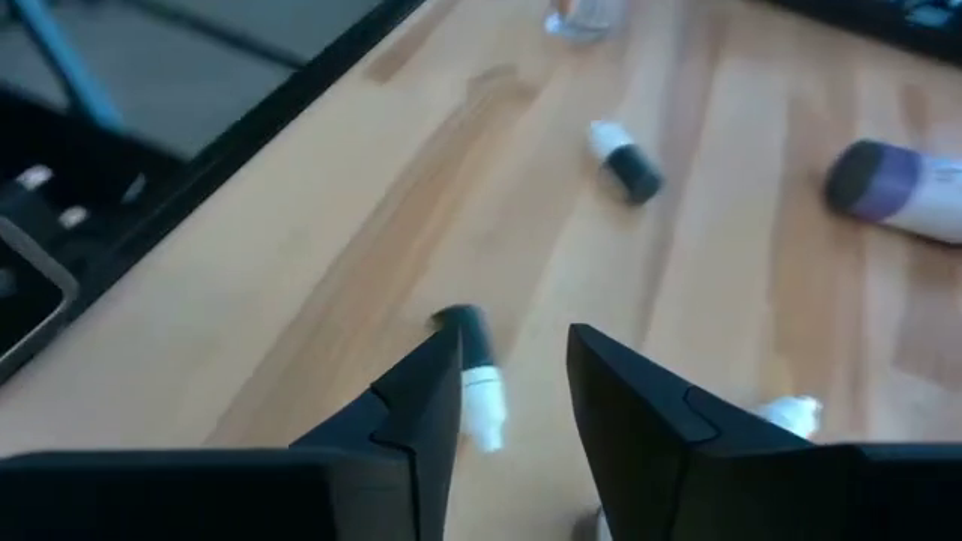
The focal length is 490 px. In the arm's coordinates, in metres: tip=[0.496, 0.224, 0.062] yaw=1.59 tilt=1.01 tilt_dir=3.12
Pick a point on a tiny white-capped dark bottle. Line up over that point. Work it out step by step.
Tiny white-capped dark bottle: at (477, 376)
Spot straight below the gripper: (500, 433)
Offset right in the picture ~ -0.008 m
Offset up in the picture ~ 0.015 m
Picture right, in the arm's axes = (cos(yaw), sin(yaw)) = (cos(1.59), sin(1.59)) = (-0.019, 1.000)
Picture up, in the arm's axes = (-sin(yaw), cos(yaw)) = (-1.000, -0.019)
Move = offset right * picture right + offset up * picture up = -0.008 * (-0.019, 1.000) + 0.015 * (-1.000, -0.019) = (-0.015, -0.008) m
Target = tip + move = (0.496, 0.224) + (-0.015, -0.008) = (0.481, 0.216) m
Length of the move = sqrt((-0.015)**2 + (-0.008)**2) = 0.017 m
Lined up before the move (within 0.02 m)? 0.017 < 0.02, so yes
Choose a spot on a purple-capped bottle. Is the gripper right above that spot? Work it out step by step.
Purple-capped bottle: at (901, 188)
Spot straight below the gripper: (500, 433)
Offset right in the picture ~ 0.184 m
Offset up in the picture ~ 0.112 m
Picture right, in the arm's axes = (cos(yaw), sin(yaw)) = (cos(1.59), sin(1.59)) = (-0.019, 1.000)
Picture up, in the arm's axes = (-sin(yaw), cos(yaw)) = (-1.000, -0.019)
Move = offset right * picture right + offset up * picture up = 0.184 * (-0.019, 1.000) + 0.112 * (-1.000, -0.019) = (-0.115, 0.182) m
Target = tip + move = (0.496, 0.224) + (-0.115, 0.182) = (0.381, 0.406) m
Length of the move = sqrt((-0.115)**2 + 0.182**2) = 0.215 m
Lined up (within 0.02 m)? 0.215 >= 0.02, so no
